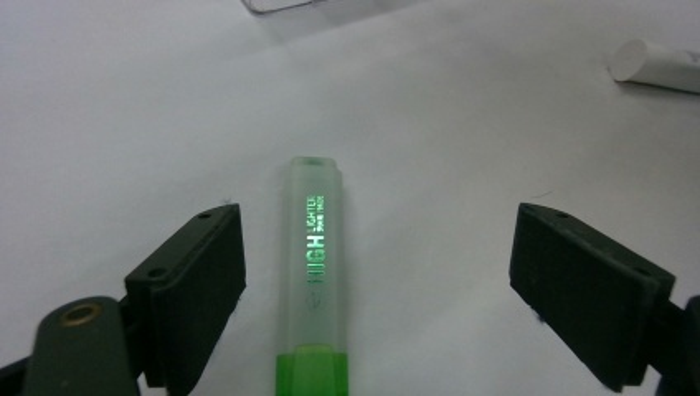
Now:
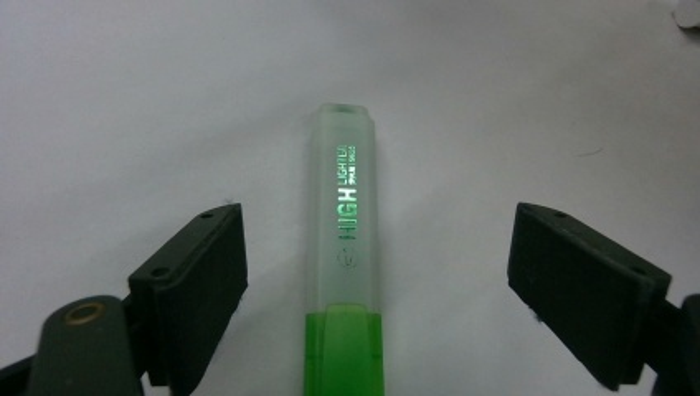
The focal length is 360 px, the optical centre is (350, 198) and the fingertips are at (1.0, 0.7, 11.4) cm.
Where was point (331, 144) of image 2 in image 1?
[301, 194]
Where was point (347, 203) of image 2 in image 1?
[315, 249]
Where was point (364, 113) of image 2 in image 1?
[332, 165]
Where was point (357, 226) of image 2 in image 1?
[324, 271]
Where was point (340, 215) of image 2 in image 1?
[309, 260]
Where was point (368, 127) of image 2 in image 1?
[336, 178]
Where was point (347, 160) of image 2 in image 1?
[316, 209]
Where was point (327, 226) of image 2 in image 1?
[297, 272]
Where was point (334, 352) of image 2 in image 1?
[302, 392]
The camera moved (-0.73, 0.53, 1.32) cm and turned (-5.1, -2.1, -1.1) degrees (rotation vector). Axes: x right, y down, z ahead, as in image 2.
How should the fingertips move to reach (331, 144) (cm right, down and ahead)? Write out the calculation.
Match in image 1: (301, 194)
Lens distortion: small
Corrected for the turn = (301, 194) rotated by (5.1, 2.1, 1.1) degrees = (315, 161)
Disparity in y = 161 - 144 = 17 px
Pixels from centre = 161 - 198 = -37 px
Depth = (focal length × move down - pixels from centre × move ahead) / disparity = (360 × 0.53 - (-37) × 1.32) / 17 = (190.8 - (-48.84)) / 17 = 239.64 / 17 = 14.1 cm
Right of the camera = (x - centre x) × depth / focal length = (331 - 350) × 14.1 / 360 = -0.7 cm
Down from the camera = (y - centre y) × depth / focal length = (144 - 198) × 14.1 / 360 = -2.1 cm
Offset = (right, down, depth) - fingertips = (-0.7, -2.1, 14.1) - (1.0, 0.7, 11.4) = (-1.7, -2.8, 2.7) cm
Between the fingers? no
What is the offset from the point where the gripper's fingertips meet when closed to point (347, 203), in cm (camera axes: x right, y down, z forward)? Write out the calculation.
Match in image 1: (315, 249)
Lens distortion: small
Corrected for the turn = (315, 249) rotated by (5.1, 2.1, 1.1) degrees = (328, 216)
Disparity in x = 328 - 347 = -19 px
Pixels from centre = 328 - 350 = -22 px
Depth = (focal length × move right - pixels from centre × move ahead) / disparity = (360 × (-0.73) - (-22) × 1.32) / (-19) = (-262.8 - (-29.04)) / (-19) = -233.76 / (-19) = 12.3 cm
Right of the camera = (x - centre x) × depth / focal length = (347 - 350) × 12.3 / 360 = -0.1 cm
Down from the camera = (y - centre y) × depth / focal length = (203 - 198) × 12.3 / 360 = 0.2 cm
Offset = (right, down, depth) - fingertips = (-0.1, 0.2, 12.3) - (1.0, 0.7, 11.4) = (-1.1, -0.5, 0.9) cm
Between the fingers? maybe
